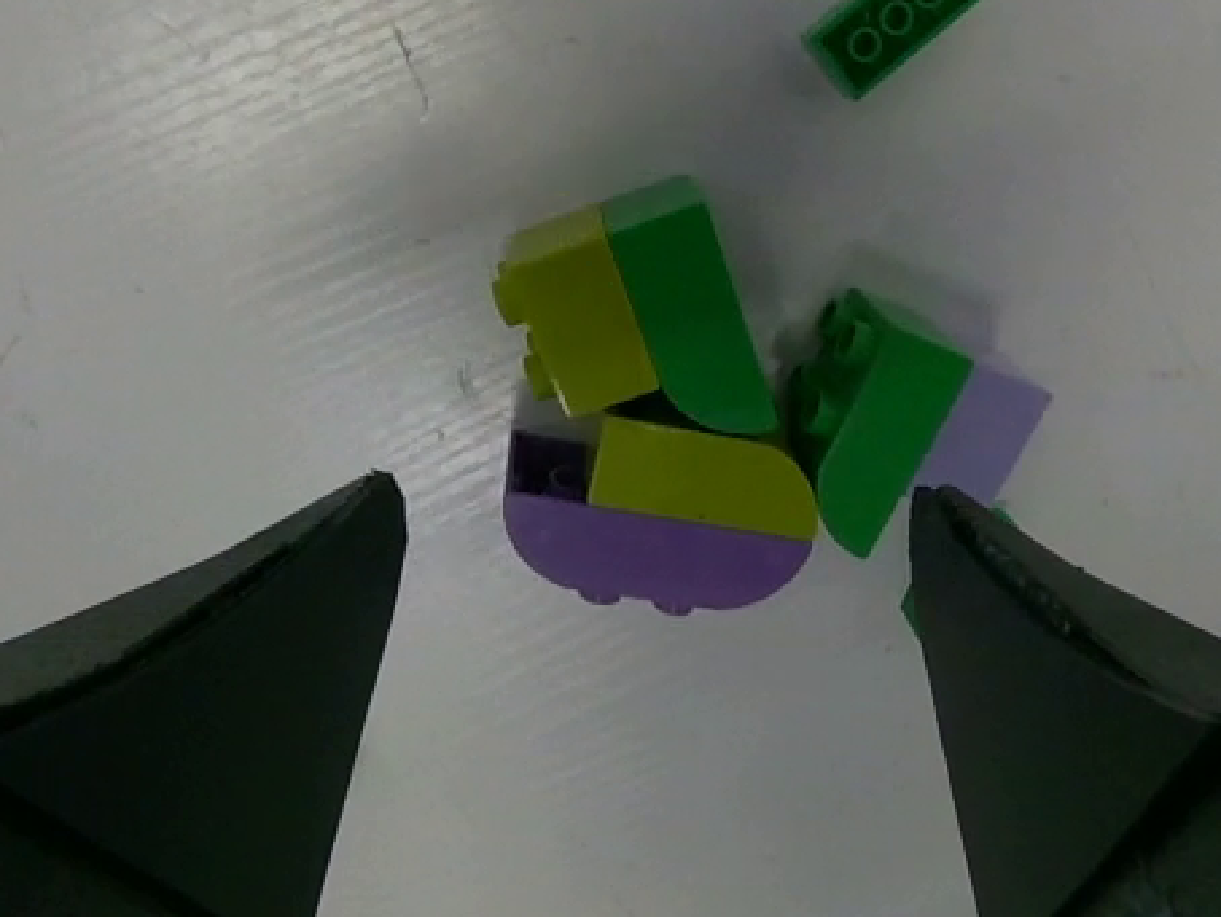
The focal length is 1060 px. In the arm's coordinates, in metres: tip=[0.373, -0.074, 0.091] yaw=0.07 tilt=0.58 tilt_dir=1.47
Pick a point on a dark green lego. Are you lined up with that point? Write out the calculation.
Dark green lego: at (888, 20)
Where the gripper would land: (635, 384)
Error right in the picture: about 0.052 m
Error up in the picture: about 0.067 m
Picture right, in the arm's axes = (cos(yaw), sin(yaw)) = (cos(0.07), sin(0.07)) = (0.998, 0.070)
Picture up, in the arm's axes = (-sin(yaw), cos(yaw)) = (-0.070, 0.998)
Move = error right * picture right + error up * picture up = 0.052 * (0.998, 0.070) + 0.067 * (-0.070, 0.998) = (0.047, 0.071) m
Goal = tip + move = (0.373, -0.074) + (0.047, 0.071) = (0.420, -0.003) m
Length of the move = sqrt(0.047^2 + 0.071^2) = 0.085 m
Lined up (within 0.02 m)? 0.085 >= 0.02, so no
